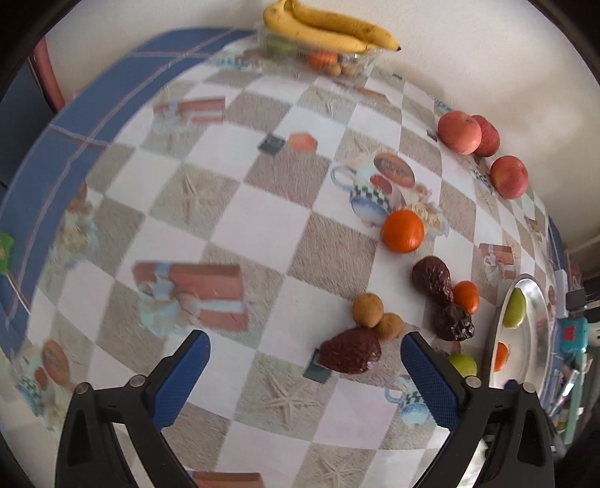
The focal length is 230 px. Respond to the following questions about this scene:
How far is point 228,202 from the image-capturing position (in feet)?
0.603

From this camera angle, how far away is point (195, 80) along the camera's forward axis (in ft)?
0.754

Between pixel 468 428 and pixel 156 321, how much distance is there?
189mm

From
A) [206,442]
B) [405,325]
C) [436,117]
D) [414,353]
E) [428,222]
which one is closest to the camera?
[414,353]

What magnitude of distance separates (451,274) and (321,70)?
12.87 inches

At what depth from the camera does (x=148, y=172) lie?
0.585ft

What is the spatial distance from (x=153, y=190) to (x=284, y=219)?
4.85 inches

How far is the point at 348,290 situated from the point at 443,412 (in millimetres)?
126

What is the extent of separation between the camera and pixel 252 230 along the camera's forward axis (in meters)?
0.179

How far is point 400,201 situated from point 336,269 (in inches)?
4.10

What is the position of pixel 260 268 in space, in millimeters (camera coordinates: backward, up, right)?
(-171, -18, -29)

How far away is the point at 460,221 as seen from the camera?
0.752 ft

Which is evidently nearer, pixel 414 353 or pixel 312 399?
pixel 414 353

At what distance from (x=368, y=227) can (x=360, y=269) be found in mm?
42

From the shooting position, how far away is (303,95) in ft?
0.798

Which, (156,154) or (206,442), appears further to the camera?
(156,154)

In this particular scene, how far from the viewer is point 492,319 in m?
0.200

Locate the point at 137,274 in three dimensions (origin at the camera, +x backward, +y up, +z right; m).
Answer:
(-0.149, -0.021, -0.129)

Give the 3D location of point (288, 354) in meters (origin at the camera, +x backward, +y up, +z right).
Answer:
(-0.153, -0.080, -0.009)

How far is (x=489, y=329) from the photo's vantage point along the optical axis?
0.637ft

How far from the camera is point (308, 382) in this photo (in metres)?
0.148

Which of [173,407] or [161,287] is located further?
[161,287]

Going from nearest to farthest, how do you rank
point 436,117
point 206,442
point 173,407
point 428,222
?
1. point 173,407
2. point 206,442
3. point 428,222
4. point 436,117
